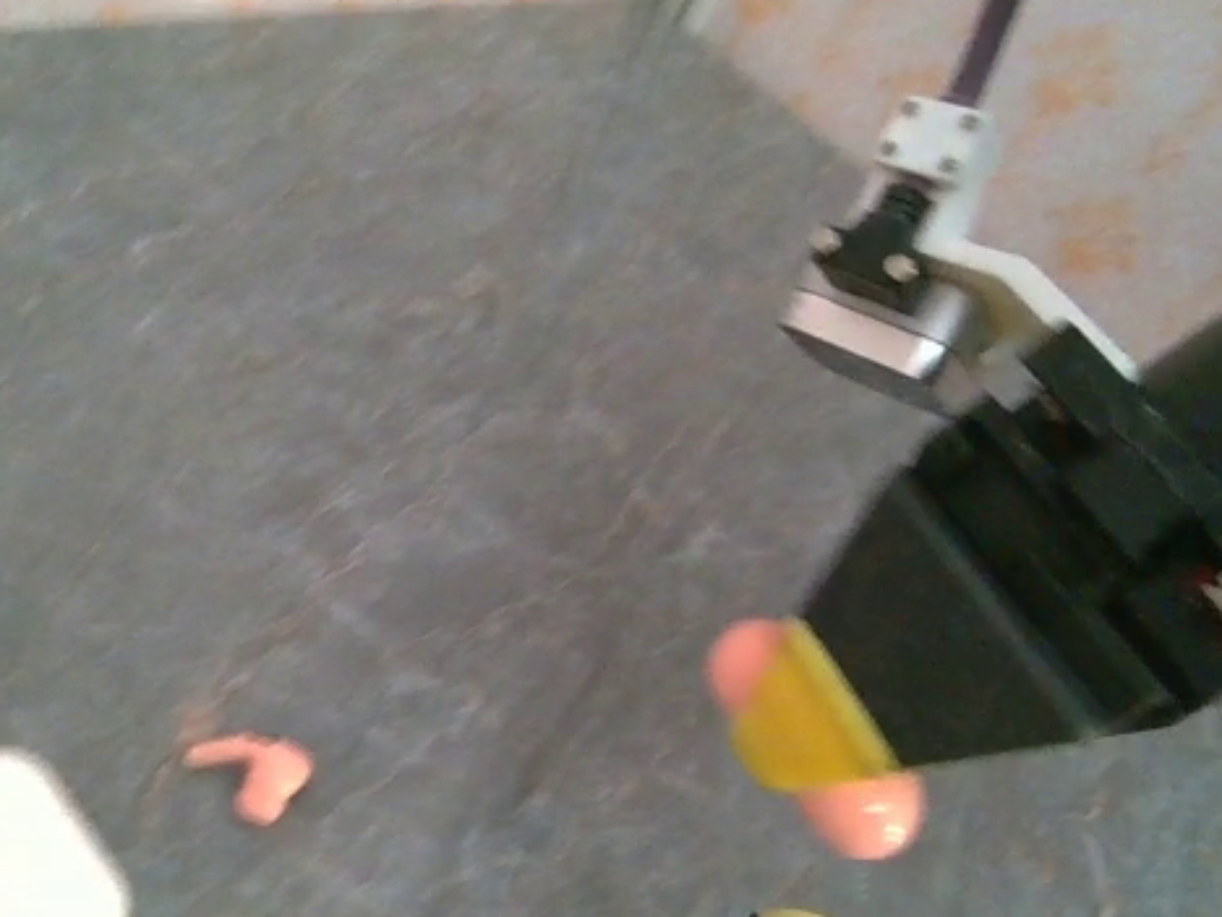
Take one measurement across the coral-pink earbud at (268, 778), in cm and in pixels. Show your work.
Actual size ≈ 2.4 cm
Edges: (228, 738), (291, 801)
Size in the image = √((291 − 228)² + (801 − 738)²) = 89 px
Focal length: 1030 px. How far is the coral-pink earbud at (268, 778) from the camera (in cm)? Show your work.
Depth = focal length × actual size ÷ size in the image = 1030 × 2.4 ÷ 89 = 27.8 cm
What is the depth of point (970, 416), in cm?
19.4
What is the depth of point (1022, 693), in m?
0.181
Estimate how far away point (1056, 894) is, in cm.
34.7
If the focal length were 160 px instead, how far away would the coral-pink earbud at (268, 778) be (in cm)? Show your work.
Depth = focal length × actual size ÷ size in the image = 160 × 2.4 ÷ 89 = 4.3 cm
